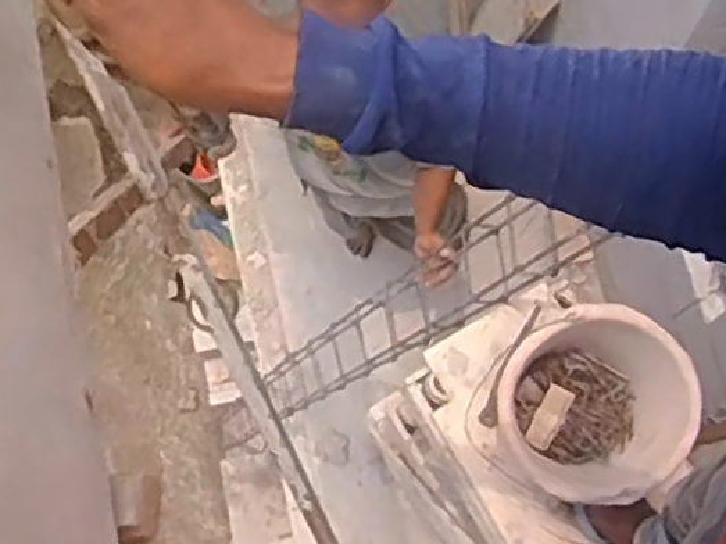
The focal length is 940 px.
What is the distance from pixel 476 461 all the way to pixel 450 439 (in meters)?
0.058

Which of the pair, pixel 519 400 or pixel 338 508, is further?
pixel 338 508

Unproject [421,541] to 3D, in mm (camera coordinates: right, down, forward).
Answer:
(160, 740, 2575)

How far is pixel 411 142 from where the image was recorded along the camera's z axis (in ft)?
1.428

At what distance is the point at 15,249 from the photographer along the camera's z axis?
1.433 feet

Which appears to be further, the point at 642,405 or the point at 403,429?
the point at 403,429

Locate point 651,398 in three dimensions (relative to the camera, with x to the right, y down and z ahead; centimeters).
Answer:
(45.7, 20.1, 147.5)

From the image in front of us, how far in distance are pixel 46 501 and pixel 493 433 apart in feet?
3.823

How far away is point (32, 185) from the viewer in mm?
478

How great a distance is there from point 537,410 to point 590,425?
0.296 ft

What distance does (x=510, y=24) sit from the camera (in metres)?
2.620

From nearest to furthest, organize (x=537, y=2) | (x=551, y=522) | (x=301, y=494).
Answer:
1. (x=551, y=522)
2. (x=301, y=494)
3. (x=537, y=2)

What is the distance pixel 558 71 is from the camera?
436 millimetres

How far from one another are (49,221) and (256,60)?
0.151 m

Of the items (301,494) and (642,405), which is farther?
(301,494)

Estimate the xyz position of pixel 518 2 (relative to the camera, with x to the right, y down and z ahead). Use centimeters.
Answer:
(42.5, -73.8, 255.7)

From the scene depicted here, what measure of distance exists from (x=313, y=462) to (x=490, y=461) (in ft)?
3.895

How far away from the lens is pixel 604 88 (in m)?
0.431

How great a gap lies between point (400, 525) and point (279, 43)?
2312mm

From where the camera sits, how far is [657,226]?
47.4cm

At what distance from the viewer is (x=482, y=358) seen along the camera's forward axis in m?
1.532

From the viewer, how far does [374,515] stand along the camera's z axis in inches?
101.79

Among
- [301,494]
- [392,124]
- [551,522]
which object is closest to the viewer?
[392,124]
